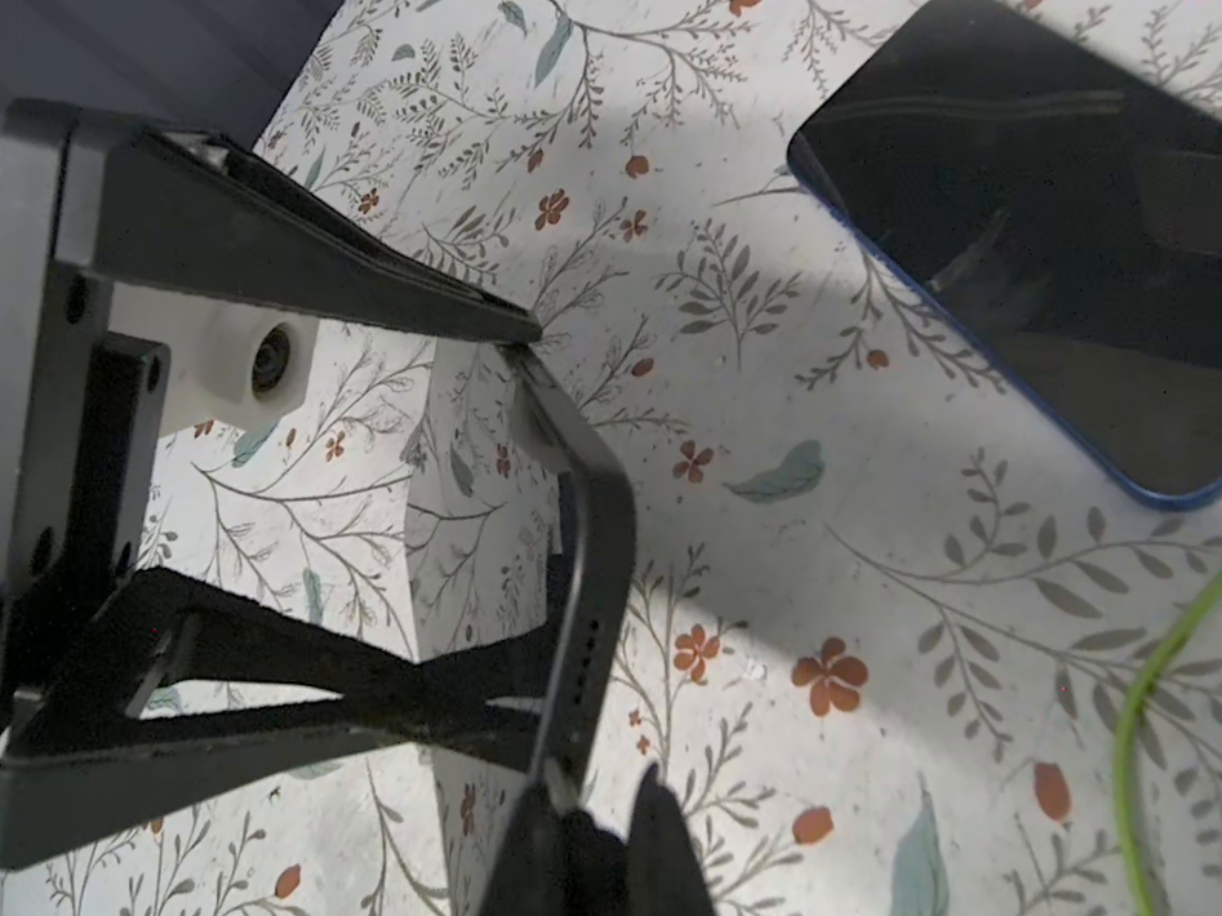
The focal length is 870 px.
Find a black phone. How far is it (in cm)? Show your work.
Location: (1174, 283)
Endpoints: (992, 359), (1214, 118)
Span in pixels = sqrt((1214 - 992)^2 + (359 - 118)^2) = 328 px
True span: about 7.3 cm
Depth = focal length * true span / span in pixels = 870 * 7.3 / 328 = 19.4 cm
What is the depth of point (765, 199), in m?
0.282
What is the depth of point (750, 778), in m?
0.200
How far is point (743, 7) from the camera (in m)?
0.331
